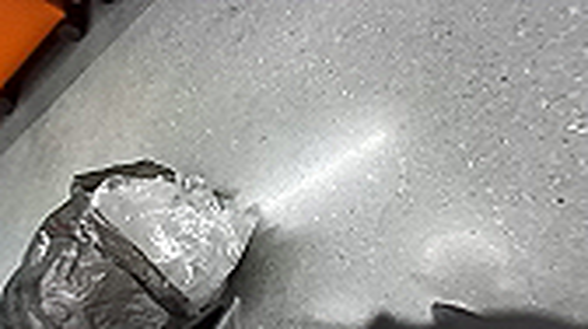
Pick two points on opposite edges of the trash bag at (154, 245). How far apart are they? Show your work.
Actual size ≈ 26.1 cm
Edges: (29, 245), (243, 245)
Size in the image = 243 − 29 = 214 px
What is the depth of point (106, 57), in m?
0.91
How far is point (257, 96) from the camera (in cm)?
58.3
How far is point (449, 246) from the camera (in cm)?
37.2
